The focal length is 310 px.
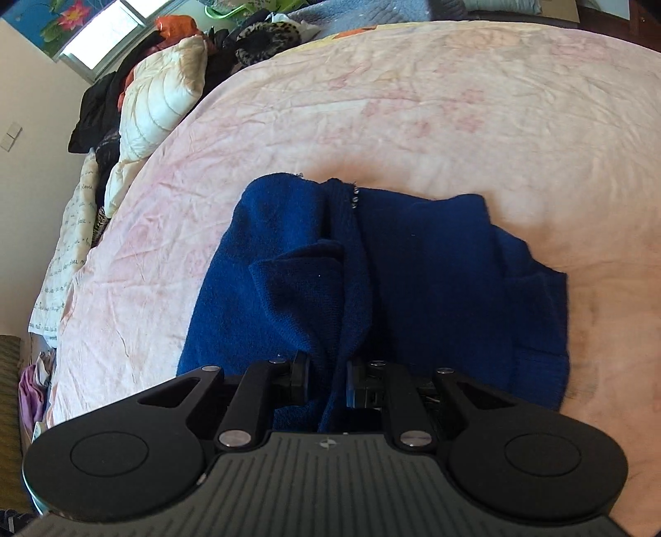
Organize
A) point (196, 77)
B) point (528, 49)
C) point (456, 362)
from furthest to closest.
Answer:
point (196, 77), point (528, 49), point (456, 362)

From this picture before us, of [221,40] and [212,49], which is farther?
[221,40]

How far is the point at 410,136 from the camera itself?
25.1 centimetres

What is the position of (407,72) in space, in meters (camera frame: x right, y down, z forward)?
(0.092, -0.233, 0.287)

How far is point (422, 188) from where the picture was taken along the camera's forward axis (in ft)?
0.745

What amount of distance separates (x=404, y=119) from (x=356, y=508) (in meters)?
0.299

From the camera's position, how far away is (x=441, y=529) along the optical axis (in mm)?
32

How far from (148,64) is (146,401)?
90.7cm

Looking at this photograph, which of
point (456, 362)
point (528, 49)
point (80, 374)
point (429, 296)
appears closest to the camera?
point (456, 362)

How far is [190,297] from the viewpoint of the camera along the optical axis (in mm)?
315

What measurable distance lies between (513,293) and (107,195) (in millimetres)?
900

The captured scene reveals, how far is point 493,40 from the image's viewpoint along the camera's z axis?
0.805 ft

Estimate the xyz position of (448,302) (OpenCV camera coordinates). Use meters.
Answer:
(0.068, 0.014, 0.162)

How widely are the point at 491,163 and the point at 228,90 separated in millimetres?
508

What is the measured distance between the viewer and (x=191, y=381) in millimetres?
81

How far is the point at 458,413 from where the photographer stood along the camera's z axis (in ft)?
0.212

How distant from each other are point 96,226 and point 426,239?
3.269 ft

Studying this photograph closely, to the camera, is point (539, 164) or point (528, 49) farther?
point (528, 49)

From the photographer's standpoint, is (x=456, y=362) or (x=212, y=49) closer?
(x=456, y=362)

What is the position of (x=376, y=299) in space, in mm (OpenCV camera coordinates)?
(29, 13, 178)

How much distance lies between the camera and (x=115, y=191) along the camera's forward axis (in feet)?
2.096

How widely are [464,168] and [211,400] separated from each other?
0.229 metres

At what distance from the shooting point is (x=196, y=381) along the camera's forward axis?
81 millimetres
